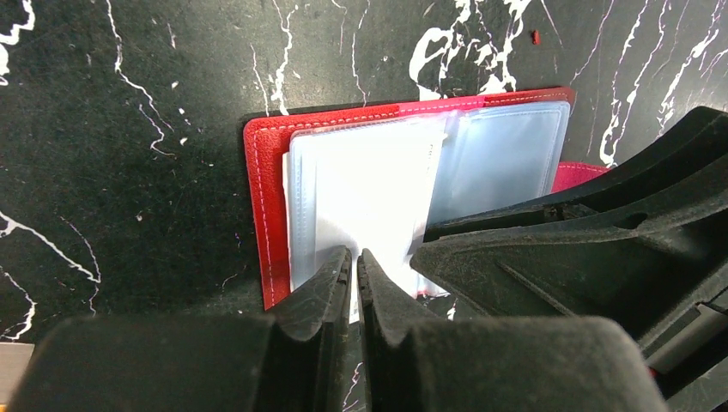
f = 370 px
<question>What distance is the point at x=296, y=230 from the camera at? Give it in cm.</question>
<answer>I'd say 14.2 cm.</answer>
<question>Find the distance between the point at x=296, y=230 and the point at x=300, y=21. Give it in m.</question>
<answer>It comes to 0.072 m.</answer>
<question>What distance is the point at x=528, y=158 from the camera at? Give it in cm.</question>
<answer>That's 18.3 cm.</answer>
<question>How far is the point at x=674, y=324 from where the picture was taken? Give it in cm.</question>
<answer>11.6 cm or so.</answer>
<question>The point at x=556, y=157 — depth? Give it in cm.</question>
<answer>It's roughly 19.2 cm from the lens.</answer>
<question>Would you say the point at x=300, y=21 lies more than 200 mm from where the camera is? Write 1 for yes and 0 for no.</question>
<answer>0</answer>
